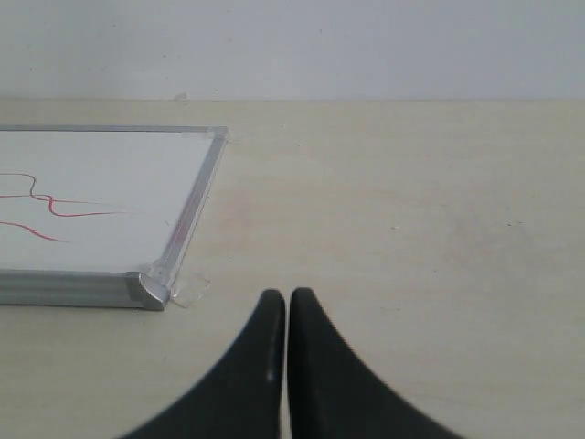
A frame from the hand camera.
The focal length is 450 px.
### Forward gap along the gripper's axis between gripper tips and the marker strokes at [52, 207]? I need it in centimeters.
30.3

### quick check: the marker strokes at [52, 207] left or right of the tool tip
left

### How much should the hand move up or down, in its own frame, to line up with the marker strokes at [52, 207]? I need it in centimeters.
down: 8.4

